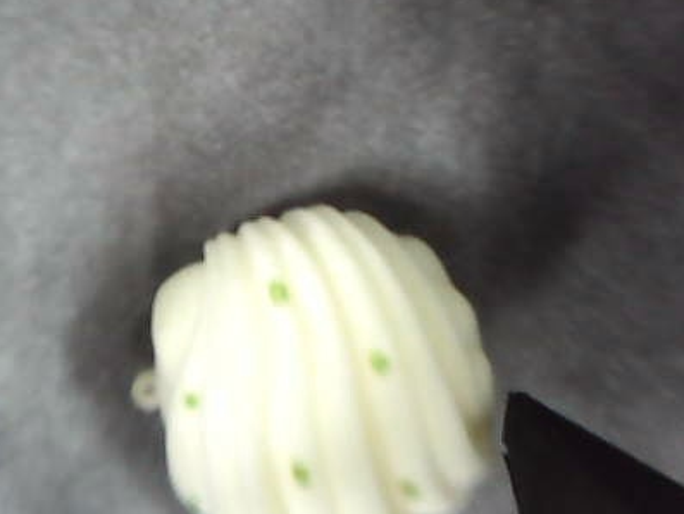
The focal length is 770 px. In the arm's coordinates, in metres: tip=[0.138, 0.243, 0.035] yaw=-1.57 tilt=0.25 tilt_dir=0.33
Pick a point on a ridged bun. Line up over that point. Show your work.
Ridged bun: at (321, 385)
Going straight down, the gripper lands at: (254, 422)
Error right in the picture ≈ 0.010 m
Error up in the picture ≈ 0.012 m
Picture right, in the arm's axes = (cos(yaw), sin(yaw)) = (cos(-1.57), sin(-1.57)) = (0.001, -1.000)
Picture up, in the arm's axes = (-sin(yaw), cos(yaw)) = (1.000, 0.001)
Move = error right × picture right + error up × picture up = 0.010 × (0.001, -1.000) + 0.012 × (1.000, 0.001) = (0.012, -0.010) m
Goal = tip + move = (0.138, 0.243) + (0.012, -0.010) = (0.150, 0.233) m
Length of the move = √(0.012² + (-0.010)²) = 0.016 m
Lined up before the move (within 0.02 m)? 0.016 < 0.02, so yes
